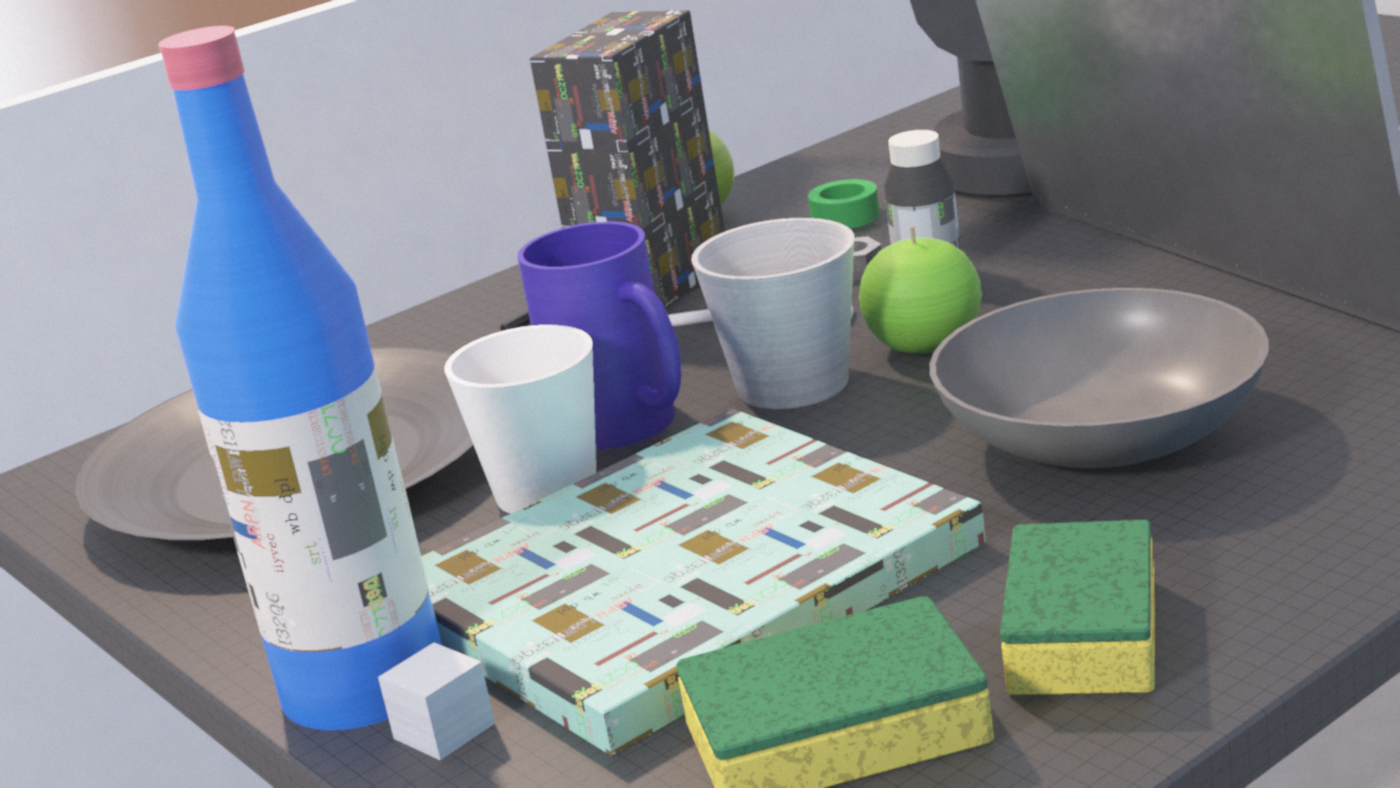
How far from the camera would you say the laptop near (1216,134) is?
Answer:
Approx. 1.133 m
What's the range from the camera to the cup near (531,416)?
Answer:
Approx. 1.014 m
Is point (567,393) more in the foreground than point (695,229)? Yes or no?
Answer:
Yes
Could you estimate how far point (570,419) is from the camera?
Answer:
Approx. 1.025 m
